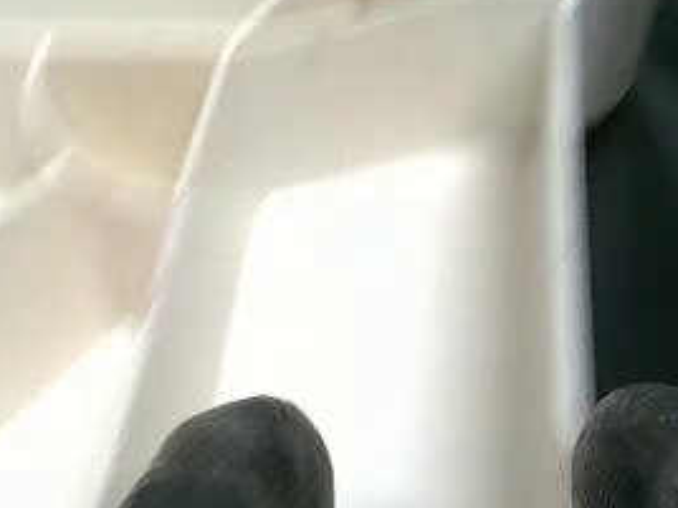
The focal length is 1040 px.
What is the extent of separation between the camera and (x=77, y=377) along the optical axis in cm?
18.1

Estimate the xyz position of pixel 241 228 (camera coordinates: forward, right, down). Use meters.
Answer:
(0.198, -0.019, -0.004)

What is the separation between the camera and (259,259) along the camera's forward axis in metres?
0.20

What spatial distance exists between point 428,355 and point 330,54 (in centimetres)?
6.1

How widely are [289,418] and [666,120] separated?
0.569ft

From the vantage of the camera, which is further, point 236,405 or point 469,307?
point 469,307

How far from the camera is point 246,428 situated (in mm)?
87

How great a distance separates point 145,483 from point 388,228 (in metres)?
0.13

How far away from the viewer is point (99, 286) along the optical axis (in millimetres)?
187

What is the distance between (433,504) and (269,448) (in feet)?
0.24

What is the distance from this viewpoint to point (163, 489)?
74 millimetres

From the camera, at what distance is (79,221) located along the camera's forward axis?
18.7 centimetres

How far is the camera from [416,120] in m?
0.21

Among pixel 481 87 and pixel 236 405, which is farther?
pixel 481 87

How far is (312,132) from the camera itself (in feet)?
0.68

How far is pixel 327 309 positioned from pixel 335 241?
0.02 meters

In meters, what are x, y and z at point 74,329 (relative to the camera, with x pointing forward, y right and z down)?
(0.183, -0.047, 0.014)

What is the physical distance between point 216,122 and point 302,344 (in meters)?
0.04

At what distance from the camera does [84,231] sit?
187mm

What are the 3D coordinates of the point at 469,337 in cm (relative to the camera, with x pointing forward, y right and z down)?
(18.1, 2.3, 1.5)
